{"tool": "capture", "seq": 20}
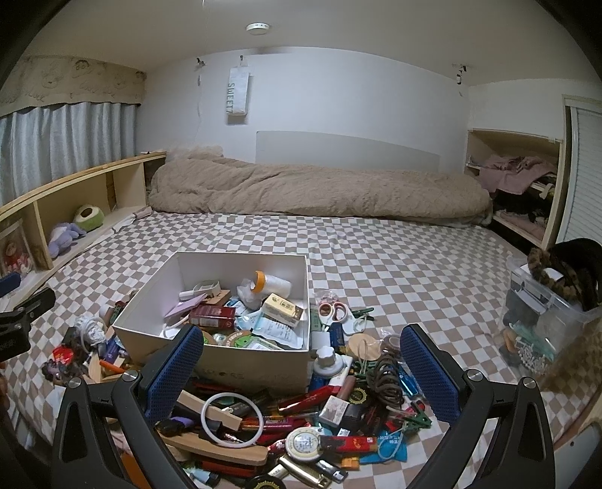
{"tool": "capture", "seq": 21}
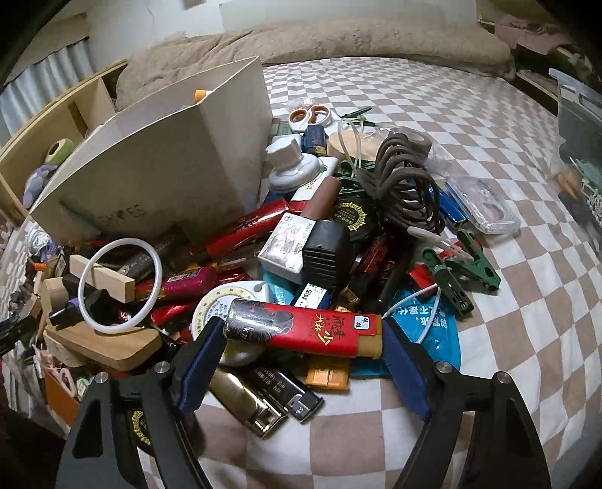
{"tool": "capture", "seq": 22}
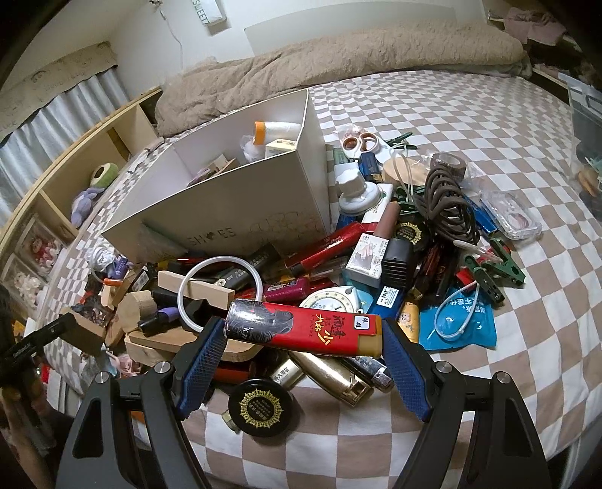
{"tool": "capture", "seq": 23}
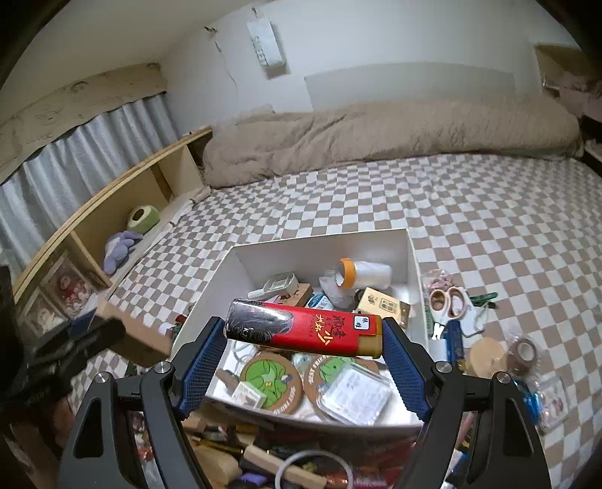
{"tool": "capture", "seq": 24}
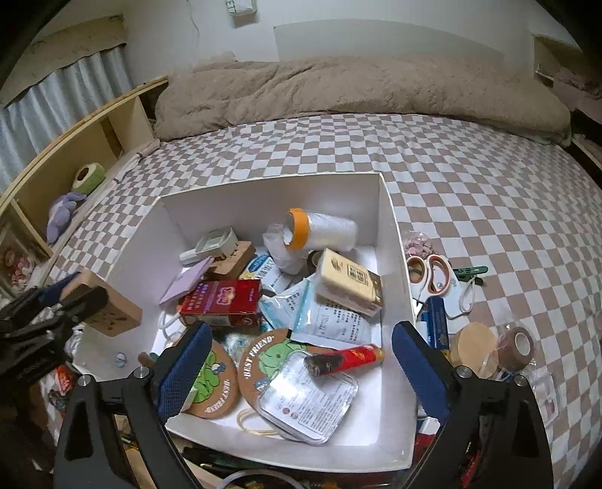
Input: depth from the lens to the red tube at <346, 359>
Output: Around 0.186 m
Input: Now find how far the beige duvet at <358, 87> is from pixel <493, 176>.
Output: Around 0.541 m
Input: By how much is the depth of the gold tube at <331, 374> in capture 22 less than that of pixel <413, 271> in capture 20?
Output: 0.516 m
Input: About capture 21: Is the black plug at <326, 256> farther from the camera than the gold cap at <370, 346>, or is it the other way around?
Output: The black plug
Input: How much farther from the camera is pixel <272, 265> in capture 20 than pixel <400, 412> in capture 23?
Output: 0.276 m
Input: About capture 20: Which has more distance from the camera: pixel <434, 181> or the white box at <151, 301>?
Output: Pixel <434, 181>
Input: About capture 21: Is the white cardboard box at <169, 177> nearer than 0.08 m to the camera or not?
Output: No
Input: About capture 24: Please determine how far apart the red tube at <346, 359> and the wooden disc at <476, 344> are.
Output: Around 0.143 m
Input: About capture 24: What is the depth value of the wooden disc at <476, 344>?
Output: Around 0.180 m
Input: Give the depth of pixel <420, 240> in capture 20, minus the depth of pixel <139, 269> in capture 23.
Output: 0.230 m
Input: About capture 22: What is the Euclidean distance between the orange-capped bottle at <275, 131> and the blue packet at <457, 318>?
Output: Around 0.361 m
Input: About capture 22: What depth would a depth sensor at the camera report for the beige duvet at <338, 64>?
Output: Around 0.681 m
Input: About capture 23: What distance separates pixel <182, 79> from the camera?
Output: Around 0.953 m
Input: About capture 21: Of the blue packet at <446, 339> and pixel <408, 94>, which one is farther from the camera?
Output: Pixel <408, 94>
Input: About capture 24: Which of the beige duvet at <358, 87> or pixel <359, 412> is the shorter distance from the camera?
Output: Pixel <359, 412>
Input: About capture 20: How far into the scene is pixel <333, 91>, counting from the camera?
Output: Around 1.088 m
